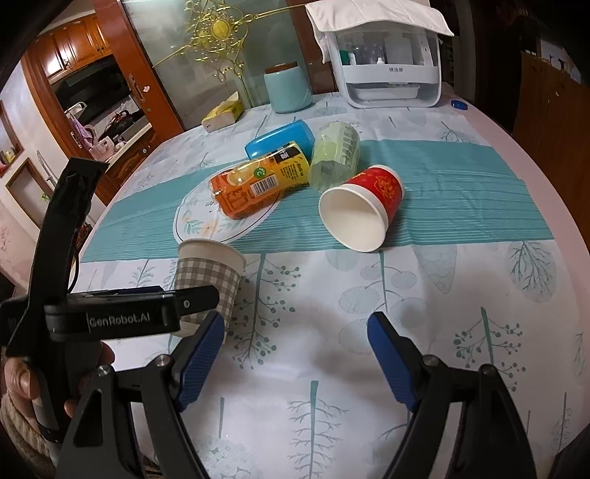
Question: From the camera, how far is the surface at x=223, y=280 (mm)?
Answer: 186 mm

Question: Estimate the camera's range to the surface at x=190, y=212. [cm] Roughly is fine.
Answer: 34 cm

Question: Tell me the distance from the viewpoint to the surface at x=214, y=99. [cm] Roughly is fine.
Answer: 64 cm

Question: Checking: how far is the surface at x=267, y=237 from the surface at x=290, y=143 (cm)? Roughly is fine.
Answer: 13 cm

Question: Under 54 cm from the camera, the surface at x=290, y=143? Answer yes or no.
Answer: yes

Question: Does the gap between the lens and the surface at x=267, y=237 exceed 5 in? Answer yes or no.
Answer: yes

